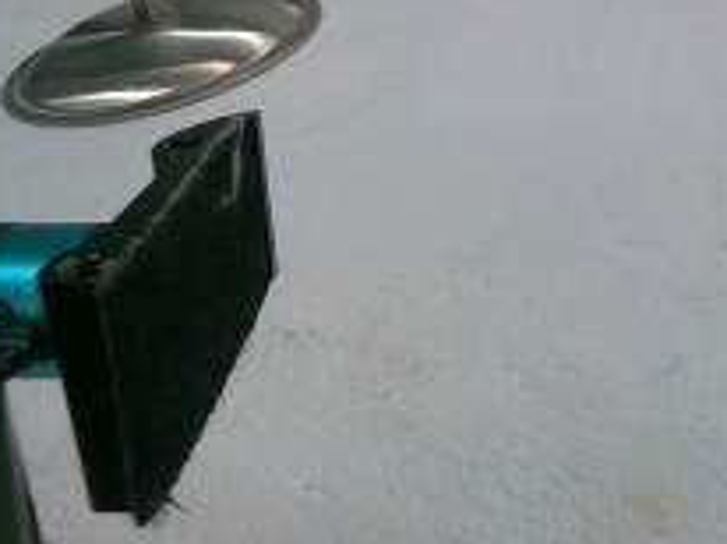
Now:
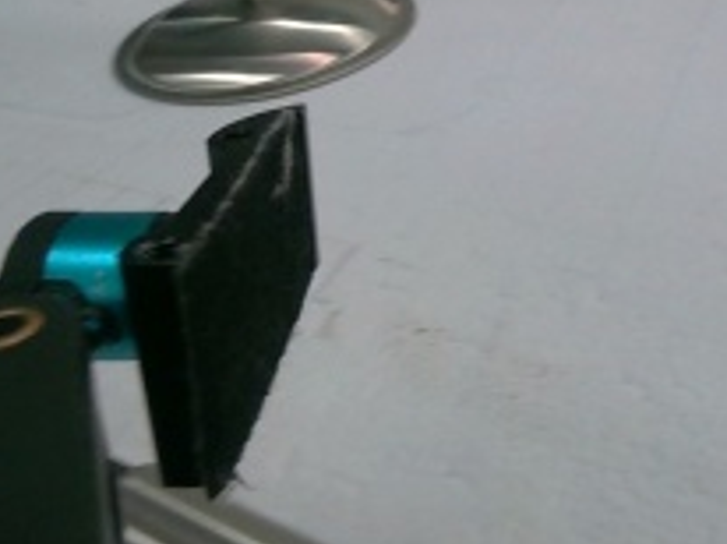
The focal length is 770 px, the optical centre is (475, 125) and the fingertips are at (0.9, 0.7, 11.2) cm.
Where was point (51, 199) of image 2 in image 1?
out of view
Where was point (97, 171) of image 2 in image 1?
out of view
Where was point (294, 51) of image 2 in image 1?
[189, 62]
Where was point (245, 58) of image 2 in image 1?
[137, 73]
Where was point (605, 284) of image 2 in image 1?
[492, 268]
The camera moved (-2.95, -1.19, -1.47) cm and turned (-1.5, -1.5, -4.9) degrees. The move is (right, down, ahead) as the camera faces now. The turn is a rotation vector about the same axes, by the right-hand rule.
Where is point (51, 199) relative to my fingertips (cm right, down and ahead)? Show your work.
Match in image 1: out of view, so can't triangulate
Estimated depth ≈ 27.4 cm
Right of the camera = (x - centre x) * depth / focal length = (51 - 475) * 27.4 / 770 = -15.1 cm
Down from the camera = (y - centre y) * depth / focal length = (199 - 125) * 27.4 / 770 = 2.6 cm
Offset = (right, down, depth) - fingertips = (-15.1, 2.6, 27.4) - (0.9, 0.7, 11.2) = (-16.0, 1.9, 16.2) cm
Between the fingers? no
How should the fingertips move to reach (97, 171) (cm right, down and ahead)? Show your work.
Match in image 1: out of view, so can't triangulate
Estimated depth ≈ 28.8 cm
Right of the camera = (x - centre x) * depth / focal length = (97 - 475) * 28.8 / 770 = -14.1 cm
Down from the camera = (y - centre y) * depth / focal length = (171 - 125) * 28.8 / 770 = 1.7 cm
Offset = (right, down, depth) - fingertips = (-14.1, 1.7, 28.8) - (0.9, 0.7, 11.2) = (-15.0, 1.0, 17.6) cm
Between the fingers? no
